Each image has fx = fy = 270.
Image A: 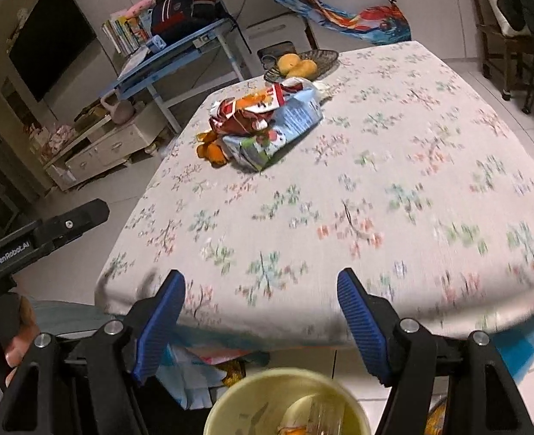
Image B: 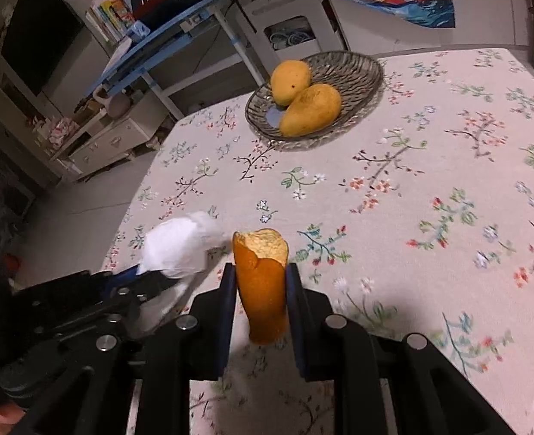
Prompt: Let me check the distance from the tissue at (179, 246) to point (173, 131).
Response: 28.0 cm.

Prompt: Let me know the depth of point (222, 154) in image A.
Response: 33.0 cm.

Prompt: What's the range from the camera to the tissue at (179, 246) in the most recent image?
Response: 16.3 cm.

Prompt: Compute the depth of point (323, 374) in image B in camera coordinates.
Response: 6.4 cm.

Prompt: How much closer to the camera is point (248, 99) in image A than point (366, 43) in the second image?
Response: 54.9 cm.

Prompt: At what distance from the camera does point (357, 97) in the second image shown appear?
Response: 21.1 cm.

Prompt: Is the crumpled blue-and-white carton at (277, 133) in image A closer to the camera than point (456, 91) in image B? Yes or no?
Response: No.

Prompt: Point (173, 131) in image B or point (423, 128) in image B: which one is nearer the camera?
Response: Point (423, 128) in image B.

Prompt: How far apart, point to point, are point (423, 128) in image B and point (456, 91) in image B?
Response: 6.5 cm.

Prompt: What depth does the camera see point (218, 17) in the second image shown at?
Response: 85.6 cm.

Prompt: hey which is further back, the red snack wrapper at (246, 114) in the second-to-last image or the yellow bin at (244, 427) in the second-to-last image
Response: The yellow bin.

